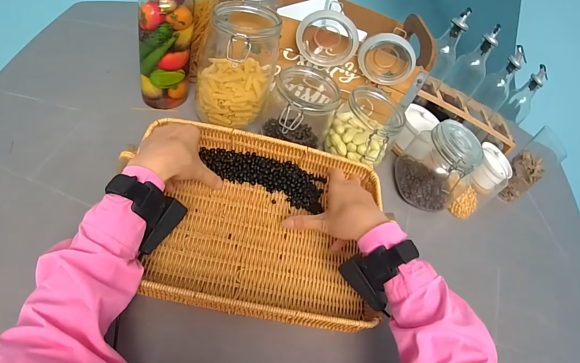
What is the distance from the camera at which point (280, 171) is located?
486mm

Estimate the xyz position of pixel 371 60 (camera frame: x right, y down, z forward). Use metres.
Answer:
(0.136, -0.200, 0.500)

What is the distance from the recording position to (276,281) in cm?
39.5

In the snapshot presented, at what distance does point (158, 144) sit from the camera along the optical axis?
332 millimetres

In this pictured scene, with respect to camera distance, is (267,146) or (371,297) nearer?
(371,297)

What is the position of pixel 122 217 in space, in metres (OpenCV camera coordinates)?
(-0.152, 0.029, 0.266)

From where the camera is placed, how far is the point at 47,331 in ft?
0.634

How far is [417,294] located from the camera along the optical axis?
287mm

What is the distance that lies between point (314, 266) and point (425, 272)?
16.3 cm

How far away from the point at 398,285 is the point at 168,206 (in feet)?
0.838

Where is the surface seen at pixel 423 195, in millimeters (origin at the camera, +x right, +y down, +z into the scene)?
(243, 18, 559)

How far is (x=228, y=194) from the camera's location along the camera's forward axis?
0.449 m

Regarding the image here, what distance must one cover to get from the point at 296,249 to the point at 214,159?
0.575 ft

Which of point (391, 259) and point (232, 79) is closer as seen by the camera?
point (391, 259)

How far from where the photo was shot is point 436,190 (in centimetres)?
58.1

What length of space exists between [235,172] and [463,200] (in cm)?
43.1

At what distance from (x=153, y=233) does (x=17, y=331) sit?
17.7 cm

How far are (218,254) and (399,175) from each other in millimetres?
362

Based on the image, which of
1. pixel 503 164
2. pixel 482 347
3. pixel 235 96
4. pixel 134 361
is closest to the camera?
pixel 482 347

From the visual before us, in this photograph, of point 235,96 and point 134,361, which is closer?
point 134,361

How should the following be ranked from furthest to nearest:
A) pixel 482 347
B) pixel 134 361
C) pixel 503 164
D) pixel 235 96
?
pixel 503 164 → pixel 235 96 → pixel 134 361 → pixel 482 347

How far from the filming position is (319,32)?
0.476m

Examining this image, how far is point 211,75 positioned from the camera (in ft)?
1.564
